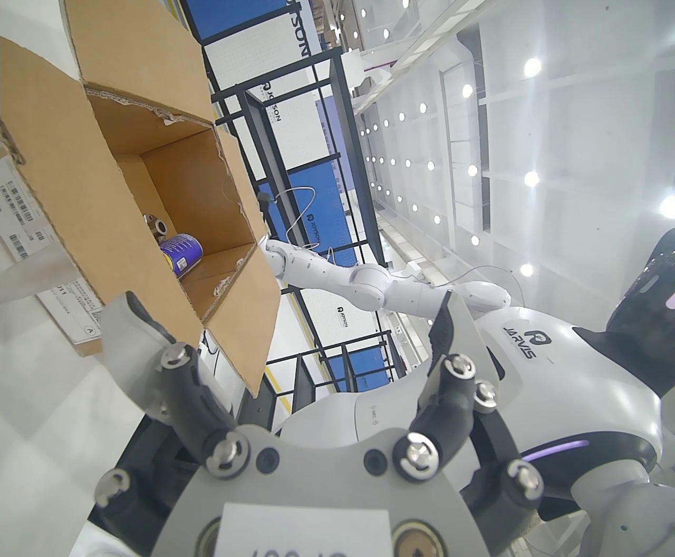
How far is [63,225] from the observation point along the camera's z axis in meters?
0.116

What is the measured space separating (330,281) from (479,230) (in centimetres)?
589.1

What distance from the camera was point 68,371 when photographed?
260mm

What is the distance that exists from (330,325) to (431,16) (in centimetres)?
544.0

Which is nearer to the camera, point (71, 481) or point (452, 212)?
point (71, 481)

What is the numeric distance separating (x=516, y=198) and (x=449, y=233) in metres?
1.660

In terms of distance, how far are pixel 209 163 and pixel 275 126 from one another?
268.4 centimetres

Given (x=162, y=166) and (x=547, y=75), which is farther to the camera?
(x=547, y=75)

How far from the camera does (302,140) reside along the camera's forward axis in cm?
276.1

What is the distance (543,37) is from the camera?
3.247m

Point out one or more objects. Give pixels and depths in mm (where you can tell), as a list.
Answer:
- can (182, 252): 412 mm
- fitting (156, 226)

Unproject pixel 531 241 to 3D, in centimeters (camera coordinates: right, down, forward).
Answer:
(390.4, -78.1, 454.8)

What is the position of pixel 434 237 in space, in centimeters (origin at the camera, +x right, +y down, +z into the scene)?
(291.4, -120.2, 655.1)

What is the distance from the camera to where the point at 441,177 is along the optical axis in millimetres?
5632

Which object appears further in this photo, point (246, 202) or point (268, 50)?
point (268, 50)

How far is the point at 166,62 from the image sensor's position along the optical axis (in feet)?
0.949

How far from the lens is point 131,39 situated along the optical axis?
8.87 inches

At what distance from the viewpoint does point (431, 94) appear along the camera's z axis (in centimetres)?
506.2
